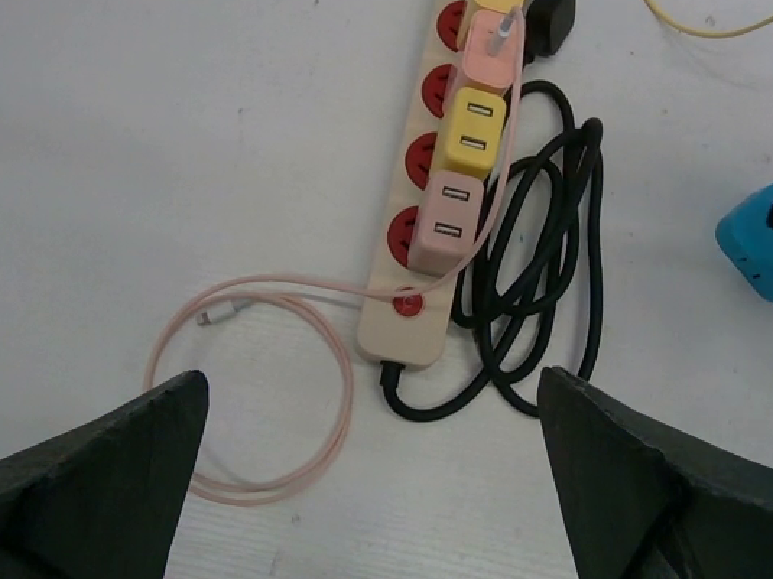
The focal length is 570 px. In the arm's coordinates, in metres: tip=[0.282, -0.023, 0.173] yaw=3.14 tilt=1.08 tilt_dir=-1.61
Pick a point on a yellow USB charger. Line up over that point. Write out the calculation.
Yellow USB charger: pixel (468, 135)
Going straight down, the gripper lands at: (361, 397)
Error right in the picture ≈ 0.046 m
Error up in the picture ≈ 0.118 m
Picture right, in the arm's axes = (cos(yaw), sin(yaw)) = (cos(3.14), sin(3.14)) = (-1.000, 0.002)
Picture up, in the arm's axes = (-sin(yaw), cos(yaw)) = (-0.002, -1.000)
Move = error right · picture right + error up · picture up = 0.046 · (-1.000, 0.002) + 0.118 · (-0.002, -1.000) = (-0.046, -0.118) m
Target = tip + move = (0.282, -0.023) + (-0.046, -0.118) = (0.236, -0.141) m
Distance to move = √((-0.046)² + (-0.118)²) = 0.127 m
Lined up before moving (within 0.02 m)? 0.127 ≥ 0.02, so no
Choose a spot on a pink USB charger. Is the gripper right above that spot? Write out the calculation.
Pink USB charger: pixel (447, 214)
Going straight down, the gripper lands at: (361, 397)
Error right in the picture ≈ 0.035 m
Error up in the picture ≈ 0.078 m
Picture right, in the arm's axes = (cos(yaw), sin(yaw)) = (cos(3.14), sin(3.14)) = (-1.000, 0.002)
Picture up, in the arm's axes = (-sin(yaw), cos(yaw)) = (-0.002, -1.000)
Move = error right · picture right + error up · picture up = 0.035 · (-1.000, 0.002) + 0.078 · (-0.002, -1.000) = (-0.035, -0.078) m
Target = tip + move = (0.282, -0.023) + (-0.035, -0.078) = (0.247, -0.101) m
Distance to move = √((-0.035)² + (-0.078)²) = 0.085 m
Lined up (within 0.02 m)? 0.085 ≥ 0.02, so no
